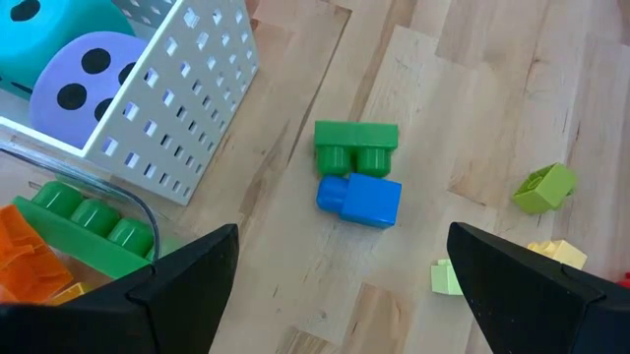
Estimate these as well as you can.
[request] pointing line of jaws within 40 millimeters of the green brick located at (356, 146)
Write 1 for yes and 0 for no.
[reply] 1
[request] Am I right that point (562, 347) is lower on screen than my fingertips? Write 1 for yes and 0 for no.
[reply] 1
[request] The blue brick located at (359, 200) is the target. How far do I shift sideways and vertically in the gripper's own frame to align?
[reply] right by 20 millimeters and down by 36 millimeters
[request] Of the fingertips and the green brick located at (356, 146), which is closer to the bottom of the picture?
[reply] the fingertips
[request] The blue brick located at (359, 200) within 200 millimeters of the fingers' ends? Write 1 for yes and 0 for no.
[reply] 1
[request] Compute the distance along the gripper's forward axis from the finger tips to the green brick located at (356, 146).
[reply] 138 millimeters
